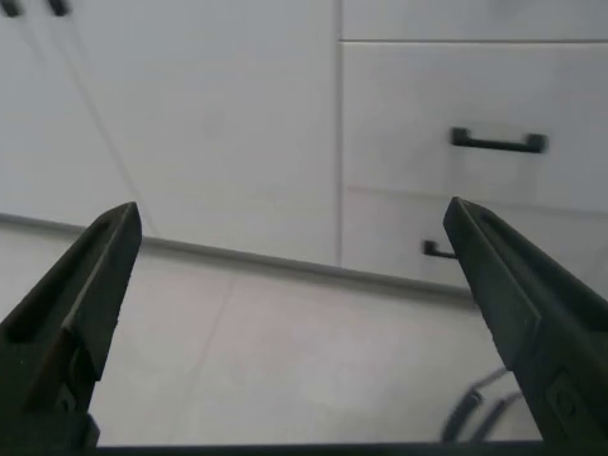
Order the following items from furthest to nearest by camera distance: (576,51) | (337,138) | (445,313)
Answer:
1. (445,313)
2. (337,138)
3. (576,51)

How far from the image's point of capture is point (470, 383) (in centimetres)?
75.7

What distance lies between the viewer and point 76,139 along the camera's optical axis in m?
0.701

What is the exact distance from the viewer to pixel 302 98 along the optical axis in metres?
0.551

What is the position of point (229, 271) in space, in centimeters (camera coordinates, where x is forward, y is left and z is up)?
(94.1, 17.4, -10.2)

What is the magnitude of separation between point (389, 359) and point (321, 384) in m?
0.139

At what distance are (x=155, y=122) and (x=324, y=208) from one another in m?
0.308

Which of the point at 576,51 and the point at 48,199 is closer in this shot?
the point at 576,51

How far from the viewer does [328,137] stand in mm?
588

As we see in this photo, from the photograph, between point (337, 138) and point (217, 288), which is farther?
point (217, 288)

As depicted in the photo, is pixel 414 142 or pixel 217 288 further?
pixel 217 288

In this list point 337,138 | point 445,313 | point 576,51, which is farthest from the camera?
point 445,313

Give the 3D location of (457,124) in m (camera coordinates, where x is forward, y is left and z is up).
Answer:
(0.534, -0.190, 0.129)

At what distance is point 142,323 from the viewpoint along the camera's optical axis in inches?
34.21

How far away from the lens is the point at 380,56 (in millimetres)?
489

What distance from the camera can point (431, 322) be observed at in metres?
0.835

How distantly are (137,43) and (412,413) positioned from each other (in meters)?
0.735

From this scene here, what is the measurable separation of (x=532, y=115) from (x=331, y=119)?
239mm

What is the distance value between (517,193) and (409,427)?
0.425 metres

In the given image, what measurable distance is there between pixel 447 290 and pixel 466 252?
785 mm

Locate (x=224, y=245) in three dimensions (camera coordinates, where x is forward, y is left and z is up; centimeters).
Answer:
(83.8, 16.5, -3.6)

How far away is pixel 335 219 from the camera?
711mm

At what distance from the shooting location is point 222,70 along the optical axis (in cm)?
54.3
